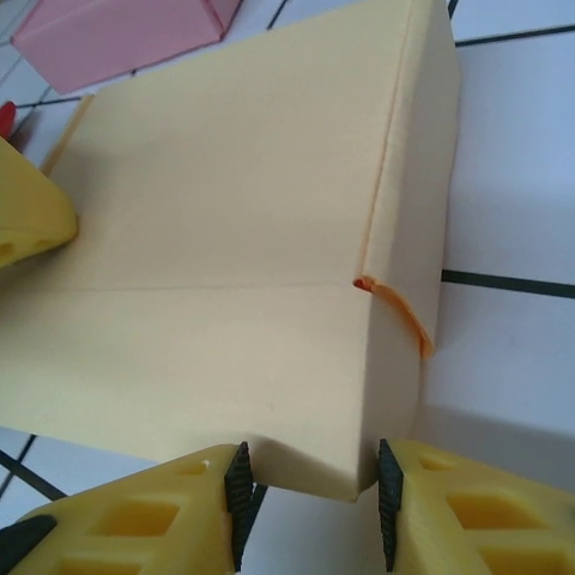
Going by the photo, to move the pink box near (80, 42) to where the paper box near (261, 176) is, would you go right or left? Answer: right
Imagine the robot picked up the pink box near (80, 42) and placed it at the paper box near (261, 176). Would it have moved the object closer to the camera or farther from the camera? Answer: closer
Considering only the image's vertical axis, to reach the paper box near (261, 176), which way does the pink box near (80, 42) need to move? Answer: down
